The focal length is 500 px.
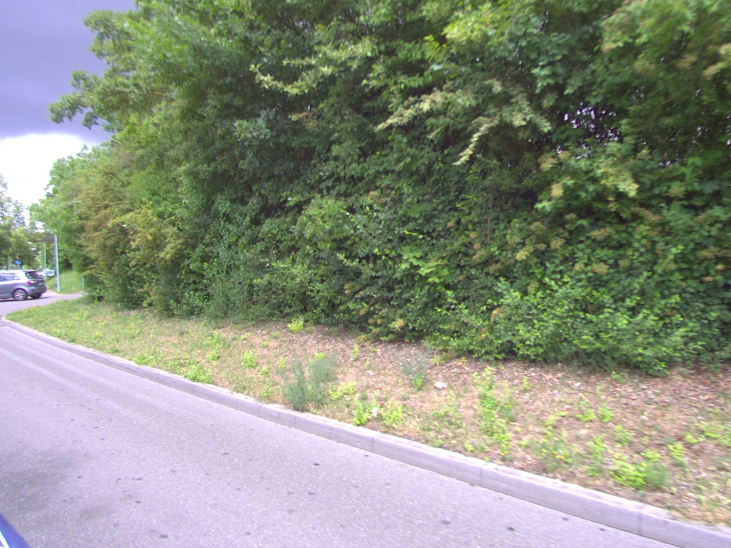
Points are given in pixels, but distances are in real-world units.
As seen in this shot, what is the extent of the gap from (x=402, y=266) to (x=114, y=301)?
429 inches

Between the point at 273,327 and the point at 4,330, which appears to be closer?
the point at 273,327

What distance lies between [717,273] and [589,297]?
43.1 inches

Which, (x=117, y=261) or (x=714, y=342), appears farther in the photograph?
(x=117, y=261)

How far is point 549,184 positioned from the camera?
5209mm

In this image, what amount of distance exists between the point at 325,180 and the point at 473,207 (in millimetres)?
2633

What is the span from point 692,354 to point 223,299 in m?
7.89

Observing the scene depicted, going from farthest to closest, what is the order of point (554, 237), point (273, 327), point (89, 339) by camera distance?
point (89, 339) > point (273, 327) > point (554, 237)

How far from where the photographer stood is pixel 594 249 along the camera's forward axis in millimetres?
4849

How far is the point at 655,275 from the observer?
4.40m

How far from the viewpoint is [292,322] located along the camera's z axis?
27.2ft

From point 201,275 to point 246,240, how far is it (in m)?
2.36

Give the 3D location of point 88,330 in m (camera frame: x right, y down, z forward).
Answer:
(-6.09, 1.21, 11.25)

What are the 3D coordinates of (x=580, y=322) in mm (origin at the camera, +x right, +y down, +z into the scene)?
(2152, 476, 4907)

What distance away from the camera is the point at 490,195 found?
5427 millimetres

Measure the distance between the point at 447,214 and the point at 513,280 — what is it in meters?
1.18

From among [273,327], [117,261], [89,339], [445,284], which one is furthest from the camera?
[117,261]

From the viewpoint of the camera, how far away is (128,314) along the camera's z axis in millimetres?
13201

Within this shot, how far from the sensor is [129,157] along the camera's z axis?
16.1 meters

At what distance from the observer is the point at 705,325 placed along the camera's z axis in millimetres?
4295

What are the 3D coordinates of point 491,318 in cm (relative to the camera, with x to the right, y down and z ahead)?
(142, 49, 556)

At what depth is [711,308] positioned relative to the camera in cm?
430

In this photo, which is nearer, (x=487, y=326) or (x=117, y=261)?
(x=487, y=326)
